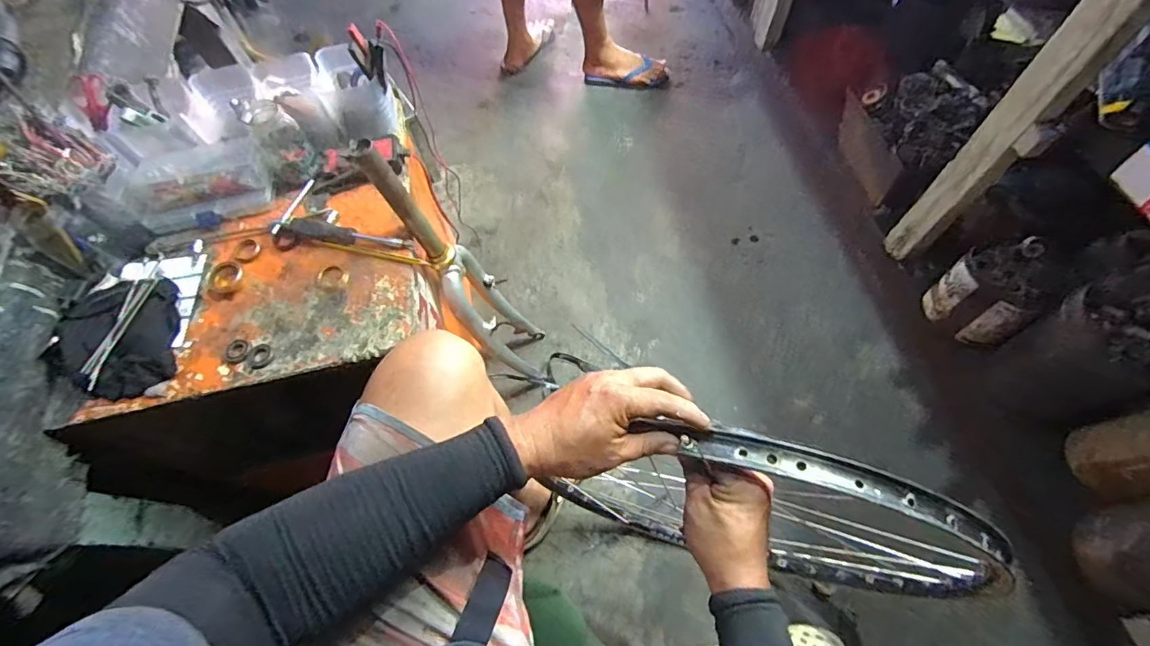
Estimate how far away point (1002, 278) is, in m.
0.854
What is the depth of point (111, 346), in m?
0.601
